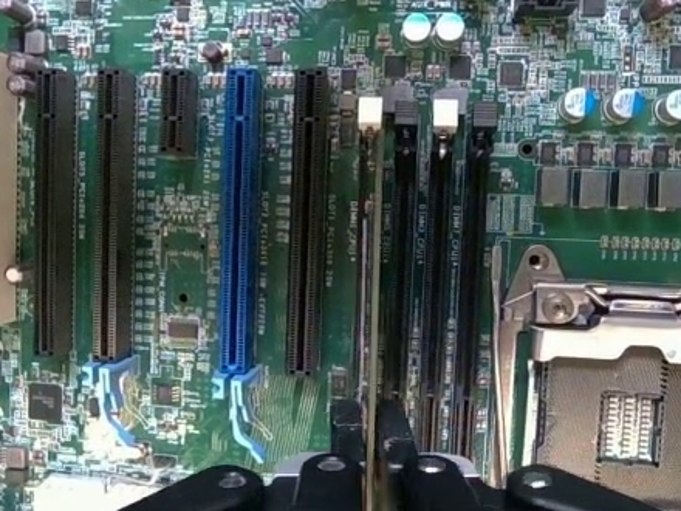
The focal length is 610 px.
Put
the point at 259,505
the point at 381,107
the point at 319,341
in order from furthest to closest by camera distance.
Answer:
the point at 319,341 → the point at 381,107 → the point at 259,505

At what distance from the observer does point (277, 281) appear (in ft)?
0.613

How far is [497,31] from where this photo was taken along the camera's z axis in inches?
6.88

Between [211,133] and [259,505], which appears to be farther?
[211,133]

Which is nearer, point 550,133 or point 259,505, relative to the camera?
point 259,505

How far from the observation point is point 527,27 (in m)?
0.174

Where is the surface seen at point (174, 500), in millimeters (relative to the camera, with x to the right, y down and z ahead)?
(-26, 38, 94)

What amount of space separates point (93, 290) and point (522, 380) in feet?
0.441

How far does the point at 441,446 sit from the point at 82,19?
6.78 inches

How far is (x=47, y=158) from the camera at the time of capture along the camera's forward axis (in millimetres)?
184

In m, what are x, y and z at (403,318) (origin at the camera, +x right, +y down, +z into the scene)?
(0.018, 0.018, 0.180)

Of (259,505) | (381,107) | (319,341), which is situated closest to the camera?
(259,505)

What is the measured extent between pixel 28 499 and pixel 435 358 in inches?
5.66

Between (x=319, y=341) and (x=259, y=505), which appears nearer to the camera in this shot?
(x=259, y=505)

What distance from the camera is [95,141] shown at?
18.9cm

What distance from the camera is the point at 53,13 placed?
0.189 m

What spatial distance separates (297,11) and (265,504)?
139 millimetres

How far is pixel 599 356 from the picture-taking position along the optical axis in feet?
0.559

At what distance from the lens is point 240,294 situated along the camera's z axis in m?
0.180

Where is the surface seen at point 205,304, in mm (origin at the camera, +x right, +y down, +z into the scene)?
(-42, 15, 190)

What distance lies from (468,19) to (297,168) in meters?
0.065

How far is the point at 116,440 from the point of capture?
0.196 m

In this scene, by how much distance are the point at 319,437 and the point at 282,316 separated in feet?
0.127
